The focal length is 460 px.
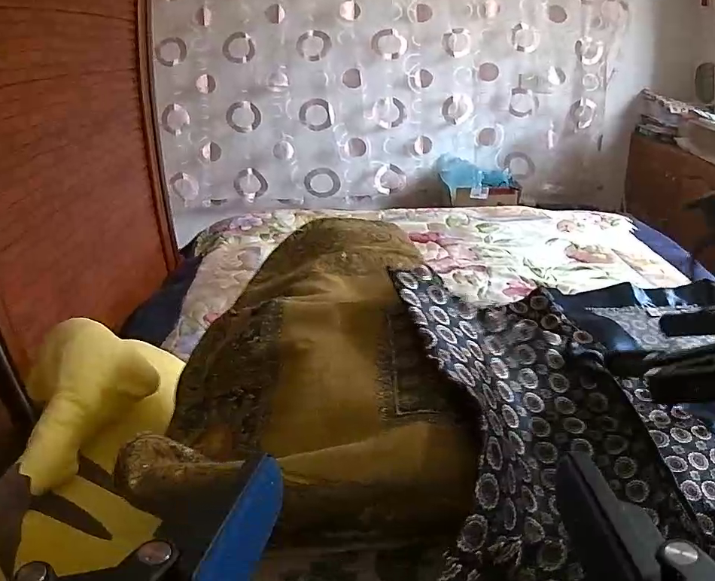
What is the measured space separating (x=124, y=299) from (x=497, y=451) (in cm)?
89.8

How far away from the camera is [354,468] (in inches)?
7.10

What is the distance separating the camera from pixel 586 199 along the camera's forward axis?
2.068 meters

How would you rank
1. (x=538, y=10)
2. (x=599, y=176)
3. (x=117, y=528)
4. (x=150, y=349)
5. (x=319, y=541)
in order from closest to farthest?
1. (x=319, y=541)
2. (x=117, y=528)
3. (x=150, y=349)
4. (x=538, y=10)
5. (x=599, y=176)

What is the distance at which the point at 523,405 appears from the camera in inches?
9.53

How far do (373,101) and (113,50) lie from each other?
4.175ft

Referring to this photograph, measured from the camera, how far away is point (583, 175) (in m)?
2.022

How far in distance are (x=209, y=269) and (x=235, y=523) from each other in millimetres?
985

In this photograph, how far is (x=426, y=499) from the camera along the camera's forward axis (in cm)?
17.7

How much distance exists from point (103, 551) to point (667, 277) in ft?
4.206

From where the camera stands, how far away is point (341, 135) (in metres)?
1.937

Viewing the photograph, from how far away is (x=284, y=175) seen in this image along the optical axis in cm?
199.5

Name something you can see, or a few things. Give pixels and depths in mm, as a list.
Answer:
- olive-brown cushion (317, 365): 243 mm
- bed (504, 244): 1187 mm
- yellow plush toy (82, 381): 382 mm

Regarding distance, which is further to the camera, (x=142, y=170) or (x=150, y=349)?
(x=142, y=170)

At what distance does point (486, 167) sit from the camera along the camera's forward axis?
2.018 meters

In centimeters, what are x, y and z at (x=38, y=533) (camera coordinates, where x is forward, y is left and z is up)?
(27.1, 26.5, -18.0)

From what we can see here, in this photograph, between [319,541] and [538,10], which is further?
[538,10]

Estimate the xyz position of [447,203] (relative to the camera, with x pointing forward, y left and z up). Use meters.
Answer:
(1.981, -0.382, 0.382)
